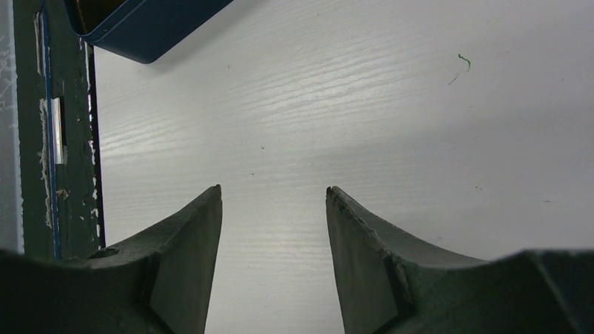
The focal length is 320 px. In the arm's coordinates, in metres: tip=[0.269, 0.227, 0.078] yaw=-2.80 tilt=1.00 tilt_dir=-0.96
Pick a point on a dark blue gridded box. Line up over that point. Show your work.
Dark blue gridded box: at (134, 13)
Going straight down, the gripper lands at: (315, 187)
Gap right in the image ≈ -0.114 m
Gap up in the image ≈ 0.119 m
Image right, in the arm's axes = (cos(yaw), sin(yaw)) = (cos(-2.80), sin(-2.80)) = (-0.942, -0.335)
Image up, in the arm's axes = (-sin(yaw), cos(yaw)) = (0.335, -0.942)
Move = gap right * image right + gap up * image up = -0.114 * (-0.942, -0.335) + 0.119 * (0.335, -0.942) = (0.147, -0.074) m
New position = tip + move = (0.269, 0.227) + (0.147, -0.074) = (0.416, 0.153) m
Length of the move = sqrt(0.147^2 + (-0.074)^2) = 0.165 m
Lined up already (within 0.02 m)? 0.165 >= 0.02, so no
